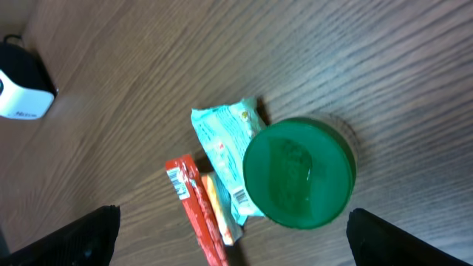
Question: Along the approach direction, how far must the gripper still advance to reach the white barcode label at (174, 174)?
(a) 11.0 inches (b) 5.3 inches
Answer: (b) 5.3 inches

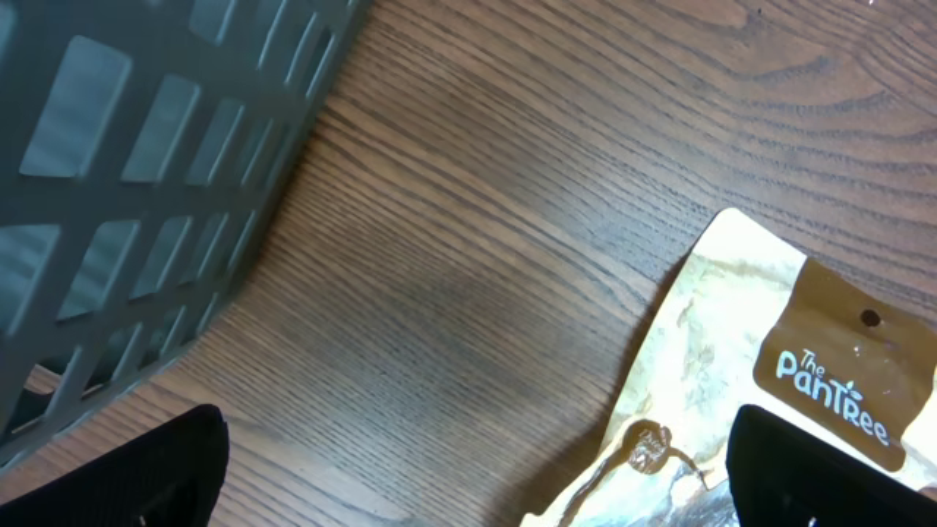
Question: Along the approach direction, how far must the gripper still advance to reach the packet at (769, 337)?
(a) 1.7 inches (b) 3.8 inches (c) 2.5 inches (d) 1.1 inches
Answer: (b) 3.8 inches

